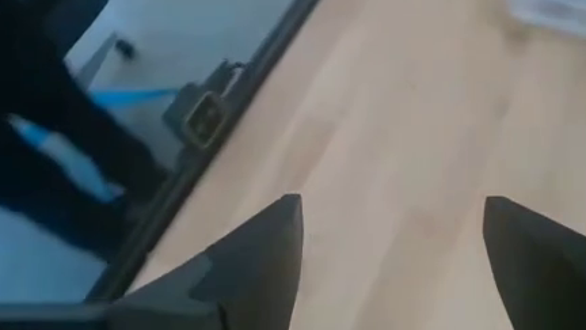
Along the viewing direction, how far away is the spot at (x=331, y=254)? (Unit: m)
0.378 metres.
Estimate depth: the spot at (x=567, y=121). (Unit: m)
0.381 metres.
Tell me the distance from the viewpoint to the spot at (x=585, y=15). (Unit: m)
0.379 metres.
